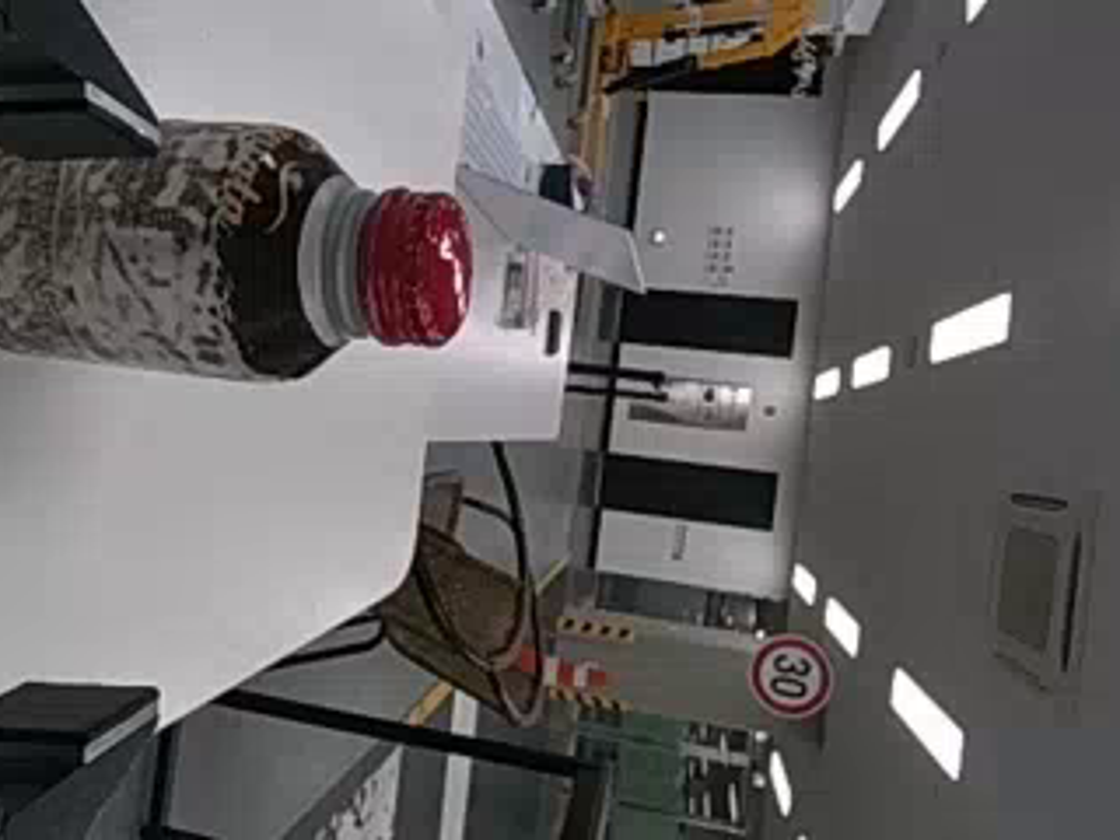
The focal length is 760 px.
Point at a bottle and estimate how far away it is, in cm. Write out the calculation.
Location: (204, 260)
Edges: (196, 124), (196, 372)
Apparent size = 372 − 124 = 248 px
Actual size ≈ 5.9 cm
Distance from the camera = focal length × actual size ÷ apparent size = 760 × 5.9 ÷ 248 = 18.1 cm
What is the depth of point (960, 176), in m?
4.700
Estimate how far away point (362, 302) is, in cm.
18.0
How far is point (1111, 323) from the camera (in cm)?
300.7
